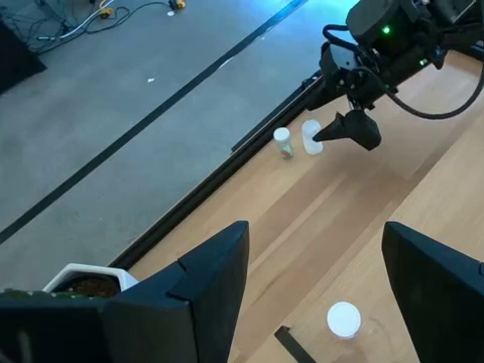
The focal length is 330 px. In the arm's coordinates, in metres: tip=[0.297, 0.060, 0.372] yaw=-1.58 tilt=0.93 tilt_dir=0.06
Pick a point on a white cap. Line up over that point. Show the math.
White cap: at (344, 316)
Spot straight below the gripper: (320, 340)
Error right in the image ≈ 0.020 m
Error up in the image ≈ 0.009 m
Image right, in the arm's axes = (cos(yaw), sin(yaw)) = (cos(-1.58), sin(-1.58)) = (-0.009, -1.000)
Image up, in the arm's axes = (-sin(yaw), cos(yaw)) = (1.000, -0.009)
Move = error right × image right + error up × image up = 0.020 × (-0.009, -1.000) + 0.009 × (1.000, -0.009) = (0.009, -0.020) m
Target = tip + move = (0.297, 0.060) + (0.009, -0.020) = (0.306, 0.040) m
Length of the move = √(0.009² + (-0.020)²) = 0.022 m
Lined up before the move (within 0.02 m)? 0.022 ≥ 0.02, so no
